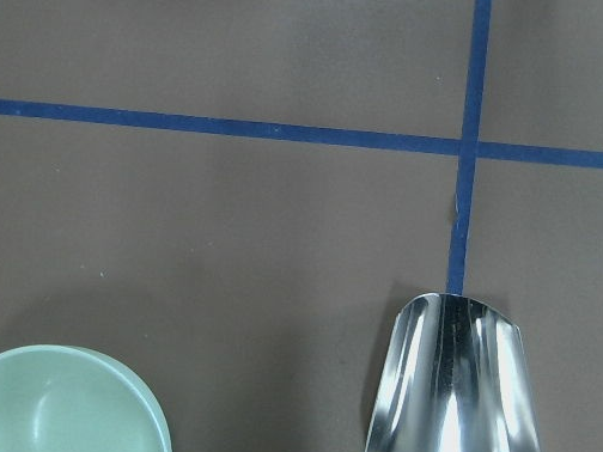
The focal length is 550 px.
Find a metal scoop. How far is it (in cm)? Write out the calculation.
Pixel: (452, 413)
Edges: (376, 399), (530, 399)
Size in the image = 530 − 376 = 154 px
Real size ≈ 8.9 cm
Distance = focal length × real size ÷ size in the image = 550 × 8.9 ÷ 154 = 31.8 cm
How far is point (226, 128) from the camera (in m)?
0.350
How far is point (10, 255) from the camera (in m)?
0.358
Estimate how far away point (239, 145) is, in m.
0.349
